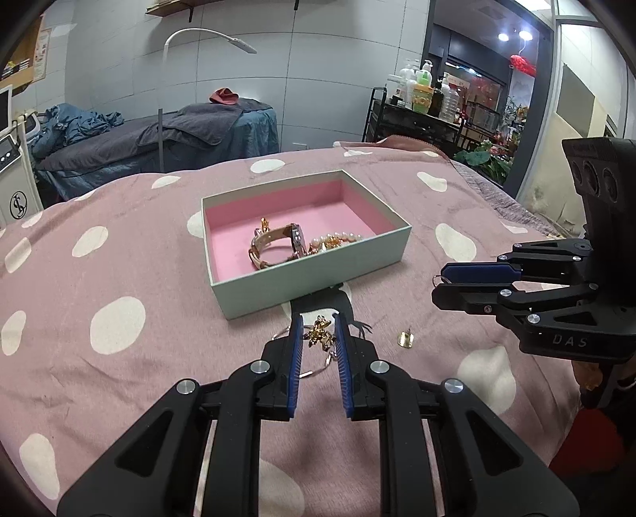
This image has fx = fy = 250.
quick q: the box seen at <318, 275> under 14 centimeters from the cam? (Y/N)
N

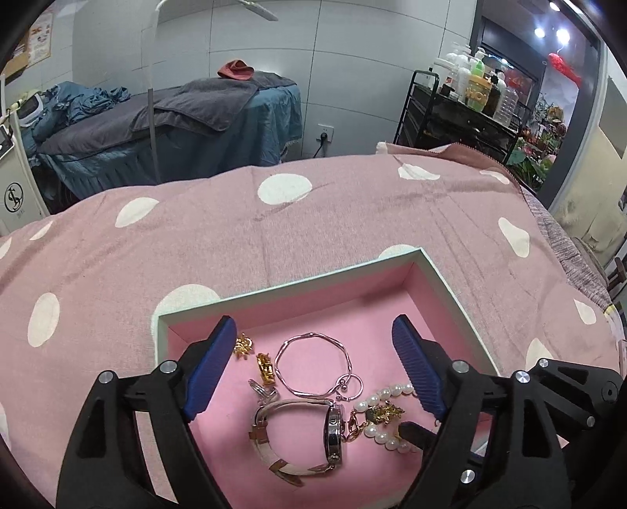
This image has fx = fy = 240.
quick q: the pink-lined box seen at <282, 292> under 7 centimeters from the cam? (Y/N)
N

